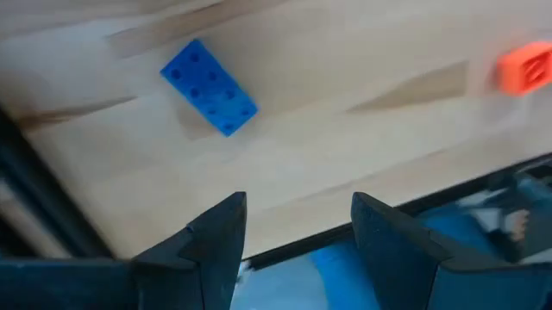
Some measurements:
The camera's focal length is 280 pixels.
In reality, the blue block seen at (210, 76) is three centimetres wide.
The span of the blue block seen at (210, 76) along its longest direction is six centimetres.
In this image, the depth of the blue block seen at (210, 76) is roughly eighteen centimetres.
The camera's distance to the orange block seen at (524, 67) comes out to twenty-three centimetres.
